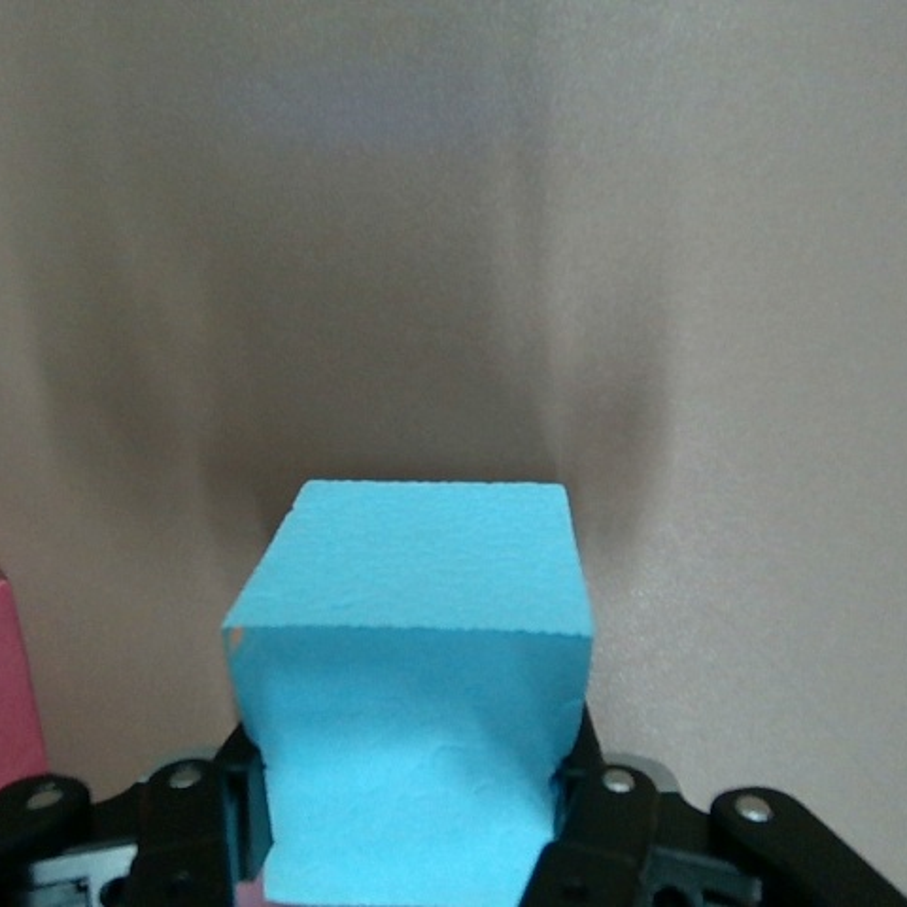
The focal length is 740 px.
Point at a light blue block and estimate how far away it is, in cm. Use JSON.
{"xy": [409, 628], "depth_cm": 11.3}
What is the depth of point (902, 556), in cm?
17.3
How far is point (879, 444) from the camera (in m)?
0.166
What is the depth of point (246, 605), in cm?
11.9
